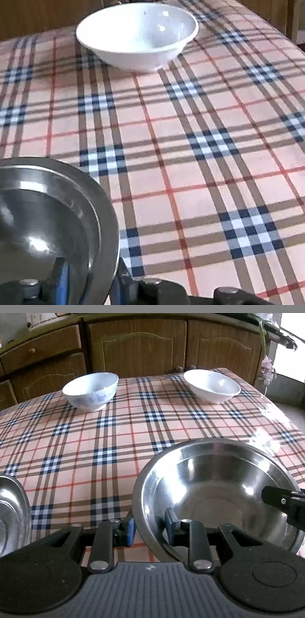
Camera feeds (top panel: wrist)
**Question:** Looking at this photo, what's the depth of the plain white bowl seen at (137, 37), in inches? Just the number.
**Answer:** 18.3

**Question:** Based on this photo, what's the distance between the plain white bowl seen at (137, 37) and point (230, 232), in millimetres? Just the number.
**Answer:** 317

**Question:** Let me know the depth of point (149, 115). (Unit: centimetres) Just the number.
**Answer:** 35.8

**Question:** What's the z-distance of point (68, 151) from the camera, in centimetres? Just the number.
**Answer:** 32.1

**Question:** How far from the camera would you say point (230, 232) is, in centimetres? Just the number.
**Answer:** 24.4

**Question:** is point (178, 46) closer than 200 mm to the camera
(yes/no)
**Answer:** no

